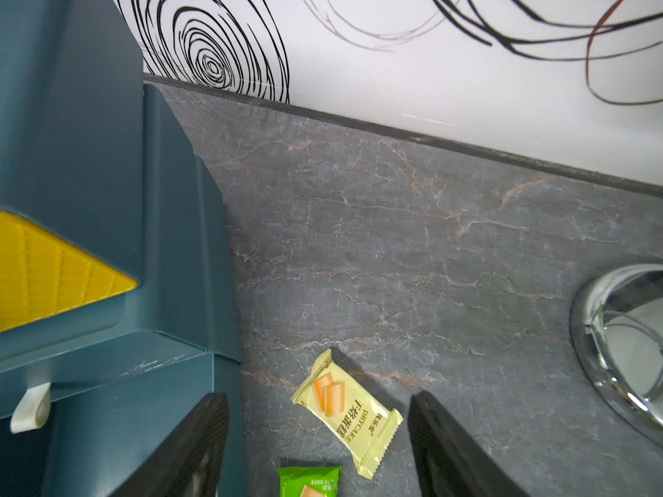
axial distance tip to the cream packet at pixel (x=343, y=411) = 91 millimetres
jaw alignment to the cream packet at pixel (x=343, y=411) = Right: 21 millimetres, down: 135 millimetres
